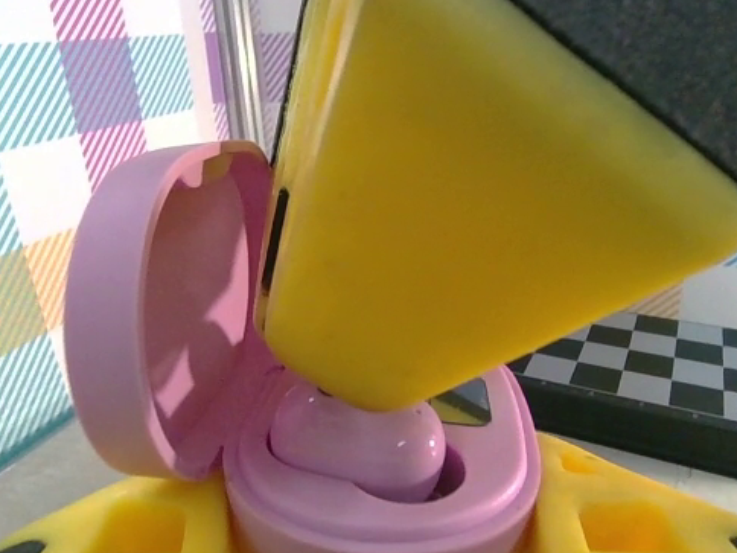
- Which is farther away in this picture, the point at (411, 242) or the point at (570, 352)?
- the point at (570, 352)
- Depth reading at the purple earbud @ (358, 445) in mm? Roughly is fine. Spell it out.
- sixty-seven millimetres
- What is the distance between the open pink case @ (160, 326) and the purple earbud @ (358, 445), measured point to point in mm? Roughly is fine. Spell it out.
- twenty-eight millimetres
